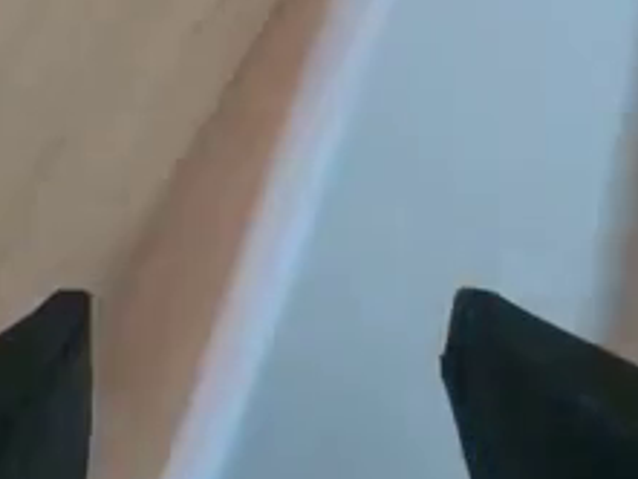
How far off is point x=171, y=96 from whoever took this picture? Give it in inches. 6.0 in
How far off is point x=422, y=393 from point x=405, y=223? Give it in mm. 27 mm
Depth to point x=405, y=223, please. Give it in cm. 15.7 cm
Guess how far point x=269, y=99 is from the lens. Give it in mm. 157 mm
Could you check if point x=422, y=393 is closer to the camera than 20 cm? Yes
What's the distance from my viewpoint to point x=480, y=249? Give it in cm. 16.0 cm
